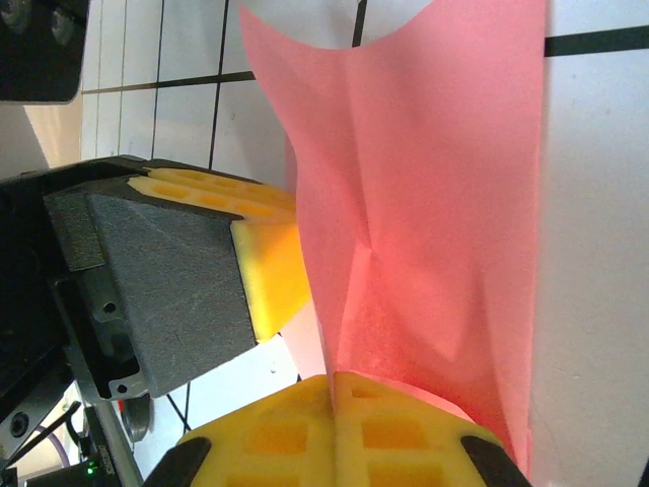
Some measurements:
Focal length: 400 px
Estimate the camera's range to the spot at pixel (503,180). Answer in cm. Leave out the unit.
9.1
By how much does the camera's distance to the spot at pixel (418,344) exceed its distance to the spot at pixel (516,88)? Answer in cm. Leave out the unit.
2.1
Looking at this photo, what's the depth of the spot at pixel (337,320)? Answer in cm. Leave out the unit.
12.2
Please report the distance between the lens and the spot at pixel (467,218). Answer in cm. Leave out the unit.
9.8
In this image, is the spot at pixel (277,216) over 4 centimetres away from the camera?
Yes.
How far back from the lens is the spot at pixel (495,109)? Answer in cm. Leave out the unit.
9.2
